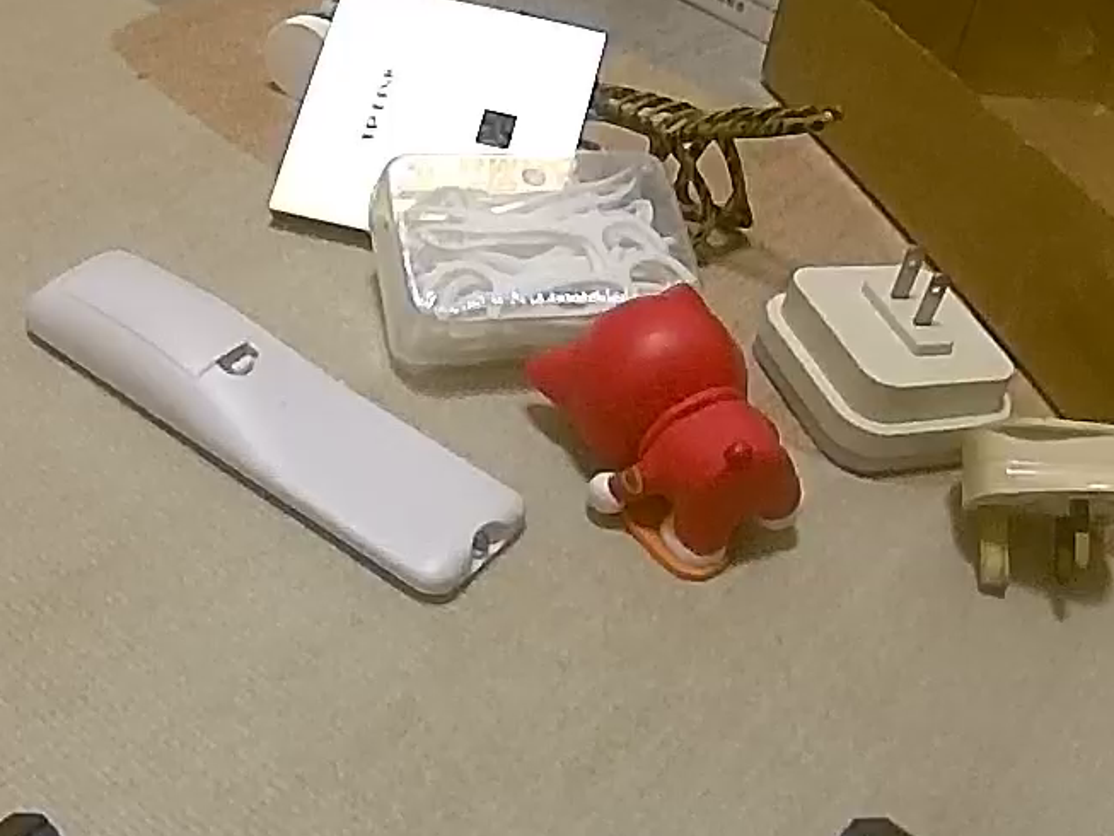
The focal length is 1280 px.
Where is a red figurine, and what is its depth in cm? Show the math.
Location: (652, 391)
Endpoints: (609, 313), (728, 555)
Size in pixels = √((728 - 609)² + (555 - 313)²) = 270 px
Real size ≈ 6.5 cm
Distance = focal length × real size / size in pixels = 1280 × 6.5 / 270 = 30.8 cm
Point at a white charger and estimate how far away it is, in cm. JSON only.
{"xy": [879, 360], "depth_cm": 33.0}
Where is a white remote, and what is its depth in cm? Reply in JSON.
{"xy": [140, 330], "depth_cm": 31.7}
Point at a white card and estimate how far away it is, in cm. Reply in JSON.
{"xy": [415, 75], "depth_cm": 38.6}
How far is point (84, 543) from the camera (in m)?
0.285
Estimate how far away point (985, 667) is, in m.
0.295
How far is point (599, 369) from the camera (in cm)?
30.3
